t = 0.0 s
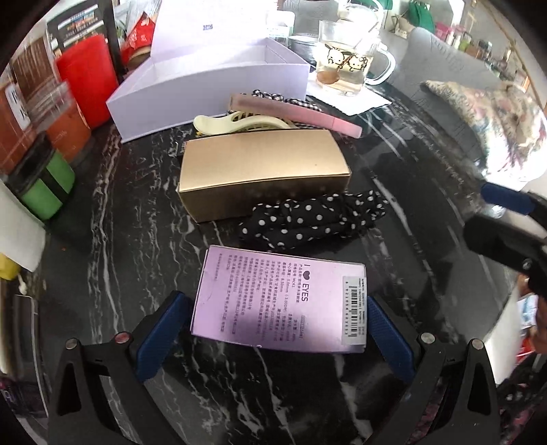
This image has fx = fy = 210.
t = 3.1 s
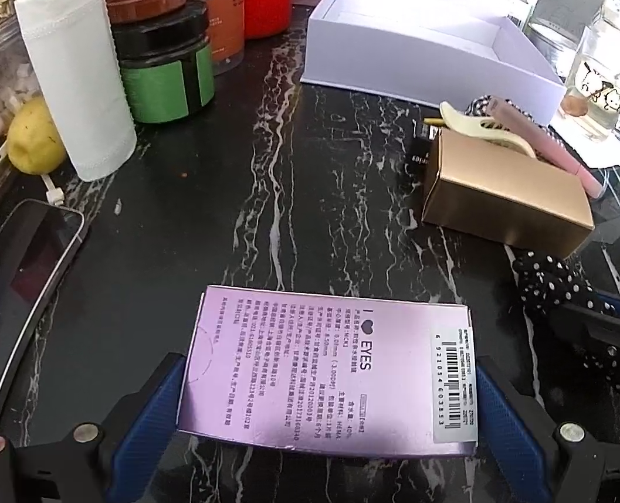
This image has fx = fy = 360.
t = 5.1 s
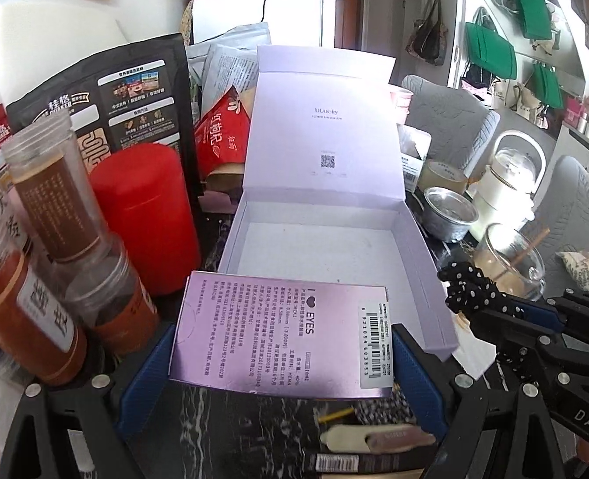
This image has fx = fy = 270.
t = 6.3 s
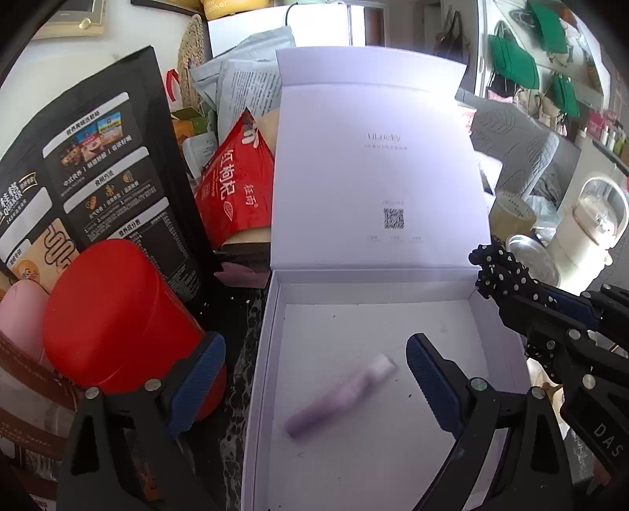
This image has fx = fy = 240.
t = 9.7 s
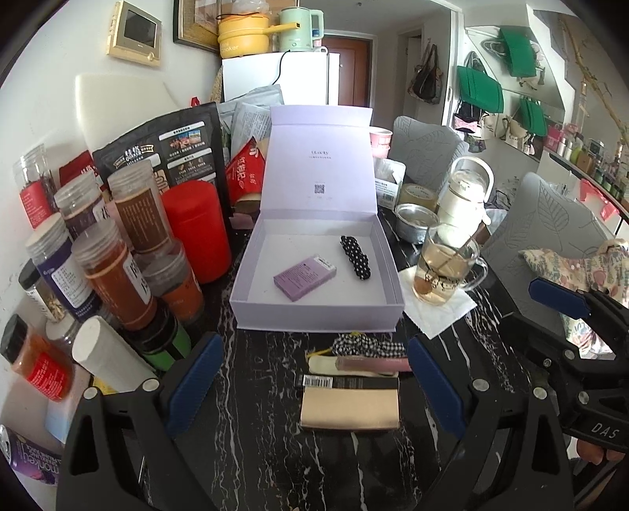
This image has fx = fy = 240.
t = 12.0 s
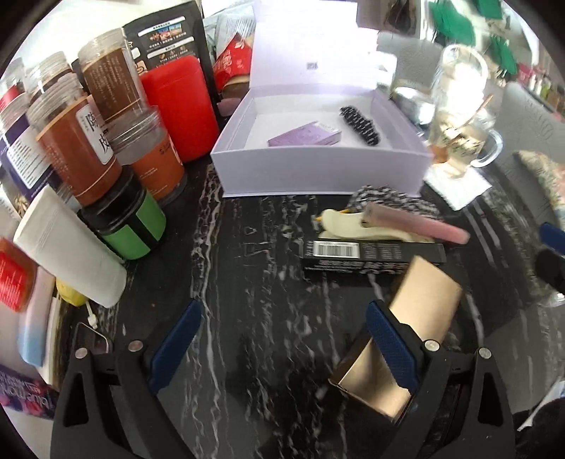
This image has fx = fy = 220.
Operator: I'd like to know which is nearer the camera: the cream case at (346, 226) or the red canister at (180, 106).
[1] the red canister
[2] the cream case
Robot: [2]
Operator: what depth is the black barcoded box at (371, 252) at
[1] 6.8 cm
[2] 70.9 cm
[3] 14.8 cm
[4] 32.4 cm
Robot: [3]
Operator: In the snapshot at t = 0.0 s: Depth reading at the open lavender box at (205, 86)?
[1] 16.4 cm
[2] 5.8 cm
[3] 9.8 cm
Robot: [1]
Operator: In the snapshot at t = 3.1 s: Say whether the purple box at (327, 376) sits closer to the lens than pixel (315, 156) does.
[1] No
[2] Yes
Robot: [2]
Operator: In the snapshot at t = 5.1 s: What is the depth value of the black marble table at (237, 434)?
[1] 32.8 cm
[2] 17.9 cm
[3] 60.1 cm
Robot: [2]
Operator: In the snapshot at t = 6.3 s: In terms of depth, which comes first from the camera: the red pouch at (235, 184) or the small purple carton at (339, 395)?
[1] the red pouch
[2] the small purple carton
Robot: [2]
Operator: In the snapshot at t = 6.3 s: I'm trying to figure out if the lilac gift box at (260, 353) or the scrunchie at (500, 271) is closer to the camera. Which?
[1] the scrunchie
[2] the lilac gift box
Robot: [1]
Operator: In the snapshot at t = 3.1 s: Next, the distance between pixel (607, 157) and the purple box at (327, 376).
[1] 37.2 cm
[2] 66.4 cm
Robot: [1]
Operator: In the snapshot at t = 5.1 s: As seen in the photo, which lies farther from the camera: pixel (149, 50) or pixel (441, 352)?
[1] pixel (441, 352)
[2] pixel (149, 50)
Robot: [2]
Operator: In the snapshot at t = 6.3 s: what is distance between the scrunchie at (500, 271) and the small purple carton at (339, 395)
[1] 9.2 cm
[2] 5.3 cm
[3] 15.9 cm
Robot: [3]
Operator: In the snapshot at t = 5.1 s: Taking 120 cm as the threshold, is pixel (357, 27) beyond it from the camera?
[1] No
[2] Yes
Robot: [2]
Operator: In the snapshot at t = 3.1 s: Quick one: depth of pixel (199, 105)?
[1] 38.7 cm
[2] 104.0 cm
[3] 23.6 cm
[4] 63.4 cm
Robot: [3]
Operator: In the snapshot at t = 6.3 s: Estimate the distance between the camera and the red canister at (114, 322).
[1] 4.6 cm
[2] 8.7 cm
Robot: [2]
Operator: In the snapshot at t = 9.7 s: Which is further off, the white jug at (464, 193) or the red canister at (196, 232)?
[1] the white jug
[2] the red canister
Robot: [1]
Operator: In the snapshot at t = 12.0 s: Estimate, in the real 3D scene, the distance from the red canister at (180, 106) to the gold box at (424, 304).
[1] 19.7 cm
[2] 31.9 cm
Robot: [2]
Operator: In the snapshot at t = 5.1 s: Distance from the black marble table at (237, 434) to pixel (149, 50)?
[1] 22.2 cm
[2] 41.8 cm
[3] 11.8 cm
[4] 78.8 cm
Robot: [2]
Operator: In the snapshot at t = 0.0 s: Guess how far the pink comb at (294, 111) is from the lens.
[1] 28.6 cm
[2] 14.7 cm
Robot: [2]
